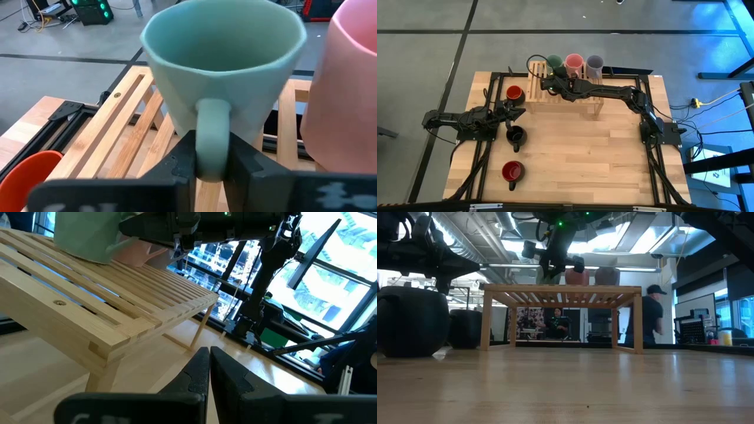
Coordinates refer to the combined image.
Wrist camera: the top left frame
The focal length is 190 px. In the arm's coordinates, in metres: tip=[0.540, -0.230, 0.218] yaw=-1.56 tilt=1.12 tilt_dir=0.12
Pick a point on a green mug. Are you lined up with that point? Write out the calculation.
Green mug: at (220, 65)
Where the gripper would land if it went straight down: (206, 138)
Offset right in the picture ≈ 0.016 m
Offset up in the picture ≈ 0.063 m
Picture right, in the arm's axes = (cos(yaw), sin(yaw)) = (cos(-1.56), sin(-1.56)) = (0.011, -1.000)
Picture up, in the arm's axes = (-sin(yaw), cos(yaw)) = (1.000, 0.011)
Move = offset right · picture right + offset up · picture up = 0.016 · (0.011, -1.000) + 0.063 · (1.000, 0.011) = (0.063, -0.015) m
New position = tip + move = (0.540, -0.230) + (0.063, -0.015) = (0.603, -0.245) m
Length of the move = √(0.063² + (-0.015)²) = 0.065 m
Lined up (within 0.02 m)? 0.065 ≥ 0.02, so no
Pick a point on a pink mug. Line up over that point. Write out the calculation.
Pink mug: at (348, 93)
Where the gripper would land if it went straight down: (206, 138)
Offset right in the picture ≈ 0.070 m
Offset up in the picture ≈ 0.004 m
Picture right, in the arm's axes = (cos(yaw), sin(yaw)) = (cos(-1.56), sin(-1.56)) = (0.011, -1.000)
Picture up, in the arm's axes = (-sin(yaw), cos(yaw)) = (1.000, 0.011)
Move = offset right · picture right + offset up · picture up = 0.070 · (0.011, -1.000) + 0.004 · (1.000, 0.011) = (0.005, -0.070) m
New position = tip + move = (0.540, -0.230) + (0.005, -0.070) = (0.545, -0.300) m
Length of the move = √(0.005² + (-0.070)²) = 0.070 m
Lined up already (within 0.02 m)? 0.070 ≥ 0.02, so no
